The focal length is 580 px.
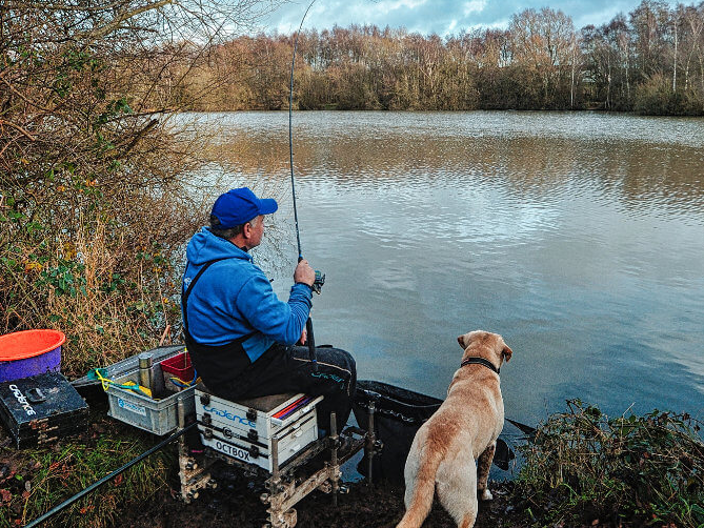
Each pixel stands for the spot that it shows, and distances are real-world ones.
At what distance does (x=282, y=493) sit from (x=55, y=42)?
4669mm

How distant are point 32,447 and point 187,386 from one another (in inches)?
36.0

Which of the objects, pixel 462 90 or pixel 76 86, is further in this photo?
pixel 462 90

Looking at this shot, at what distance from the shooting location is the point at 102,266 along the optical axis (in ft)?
18.9

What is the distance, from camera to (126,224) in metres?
6.68

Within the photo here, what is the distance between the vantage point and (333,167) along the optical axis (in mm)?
16629

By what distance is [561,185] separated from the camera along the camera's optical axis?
13.9 metres

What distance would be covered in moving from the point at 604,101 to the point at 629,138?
83.4 feet

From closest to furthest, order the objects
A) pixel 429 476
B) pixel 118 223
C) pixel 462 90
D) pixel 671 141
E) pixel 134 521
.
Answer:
pixel 429 476, pixel 134 521, pixel 118 223, pixel 671 141, pixel 462 90

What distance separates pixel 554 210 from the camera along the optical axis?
11391mm

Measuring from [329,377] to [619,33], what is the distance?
2205 inches

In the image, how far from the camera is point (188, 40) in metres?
6.60

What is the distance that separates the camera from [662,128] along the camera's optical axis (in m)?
26.6

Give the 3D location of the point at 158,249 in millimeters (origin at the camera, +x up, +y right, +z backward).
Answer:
(173, -2195, -6794)

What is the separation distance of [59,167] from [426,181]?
10277 millimetres

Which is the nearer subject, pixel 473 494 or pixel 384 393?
pixel 473 494

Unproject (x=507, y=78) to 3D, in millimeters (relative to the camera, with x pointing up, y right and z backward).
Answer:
(15518, 13024, -47152)

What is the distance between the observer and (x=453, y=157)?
1875cm

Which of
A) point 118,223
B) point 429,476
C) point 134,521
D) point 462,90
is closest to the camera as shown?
point 429,476

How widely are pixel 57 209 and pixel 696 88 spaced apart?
3777cm

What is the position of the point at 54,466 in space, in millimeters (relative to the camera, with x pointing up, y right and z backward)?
(-1107, -1631, -3387)

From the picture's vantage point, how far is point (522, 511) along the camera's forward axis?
353cm

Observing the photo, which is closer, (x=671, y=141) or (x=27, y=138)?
(x=27, y=138)
